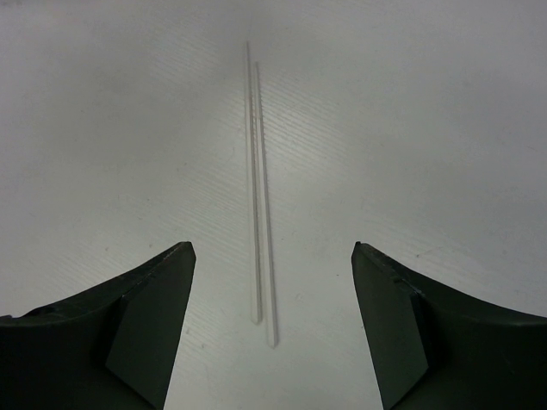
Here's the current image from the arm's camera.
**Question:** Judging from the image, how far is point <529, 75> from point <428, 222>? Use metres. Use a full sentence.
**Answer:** The distance from point <529, 75> to point <428, 222> is 0.140 metres.

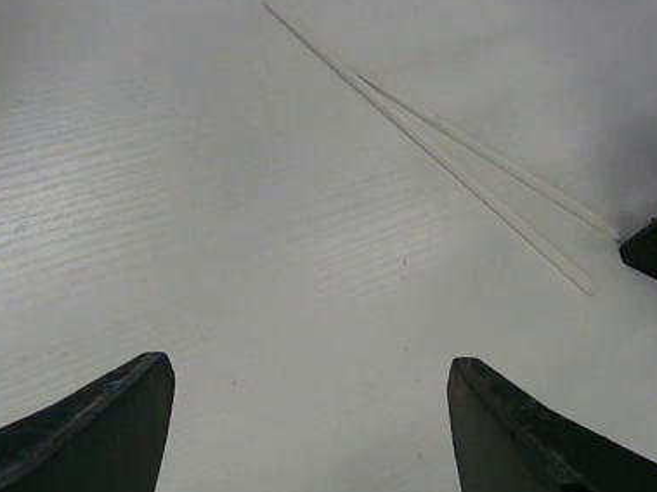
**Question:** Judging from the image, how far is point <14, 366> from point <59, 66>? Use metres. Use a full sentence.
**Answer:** The distance from point <14, 366> to point <59, 66> is 0.140 metres.

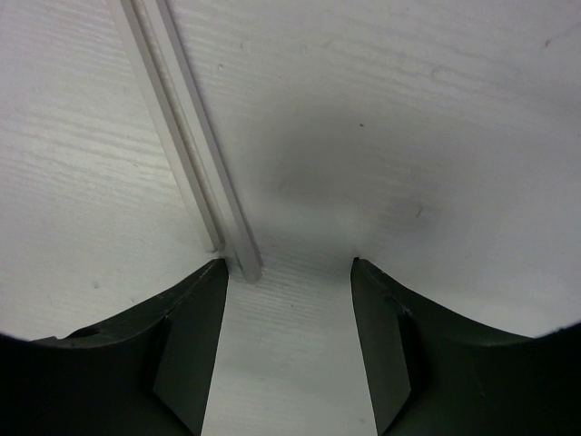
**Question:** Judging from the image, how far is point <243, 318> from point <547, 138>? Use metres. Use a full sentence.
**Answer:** The distance from point <243, 318> to point <547, 138> is 0.140 metres.

